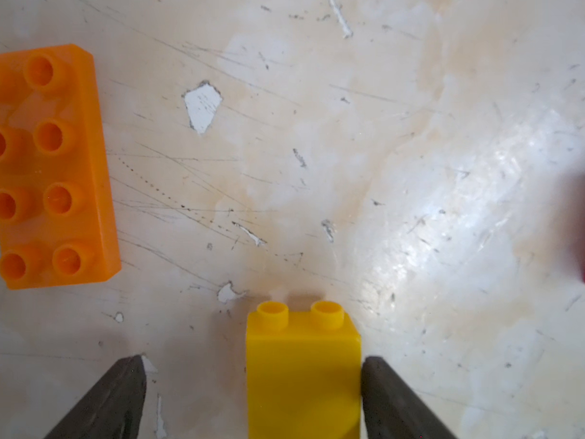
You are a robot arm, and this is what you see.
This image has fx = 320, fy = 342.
From the camera's viewpoint, on which side of the yellow brick near <303, 392> is the orange brick near <45, 167> located: left or right? Answer: left
If the orange brick near <45, 167> were pushed directly away from the centre of the photo, which way would it move in the image, right or left? Answer: left
